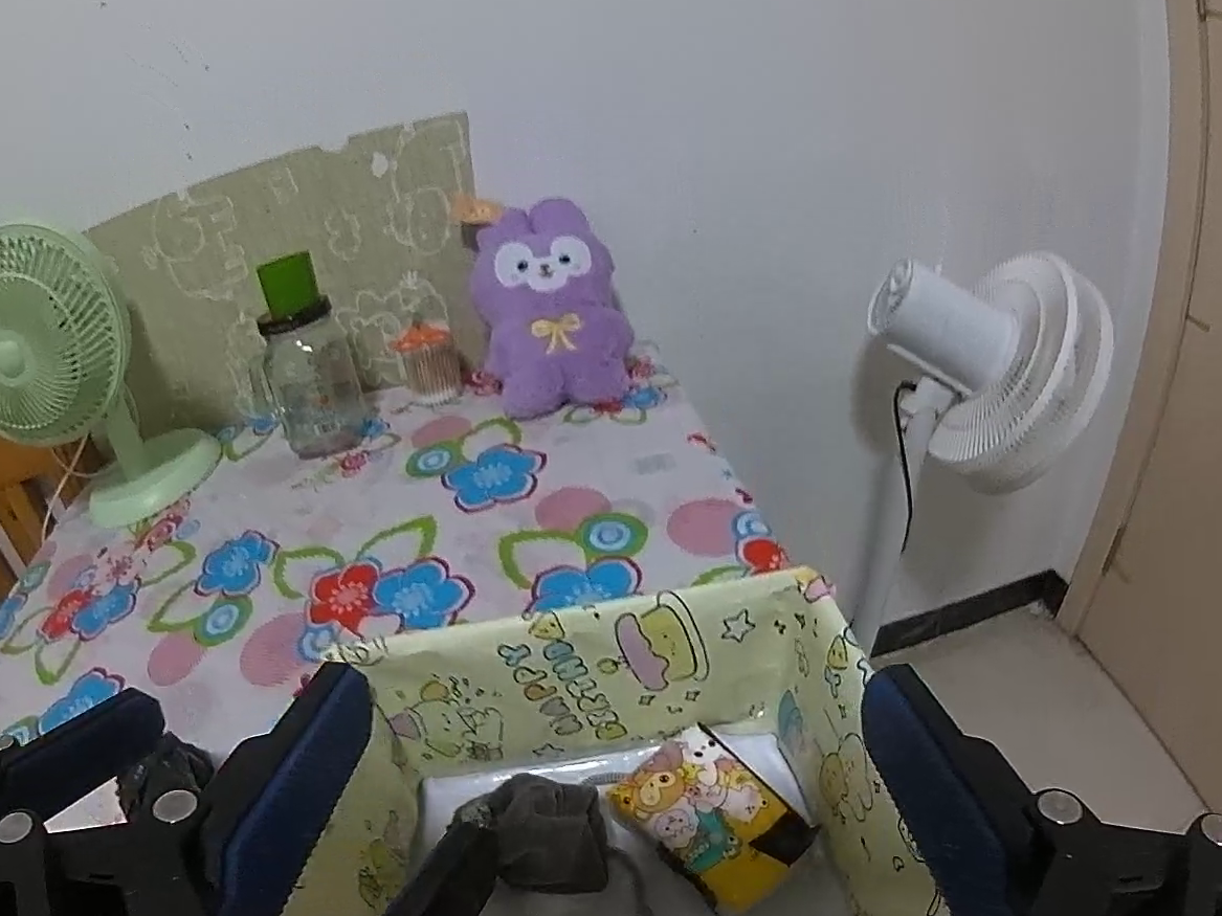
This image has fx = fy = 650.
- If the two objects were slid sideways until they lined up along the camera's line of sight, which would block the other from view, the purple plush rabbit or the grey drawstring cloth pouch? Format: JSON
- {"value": "the grey drawstring cloth pouch"}
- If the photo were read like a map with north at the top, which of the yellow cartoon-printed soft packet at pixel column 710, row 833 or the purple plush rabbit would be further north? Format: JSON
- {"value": "the purple plush rabbit"}
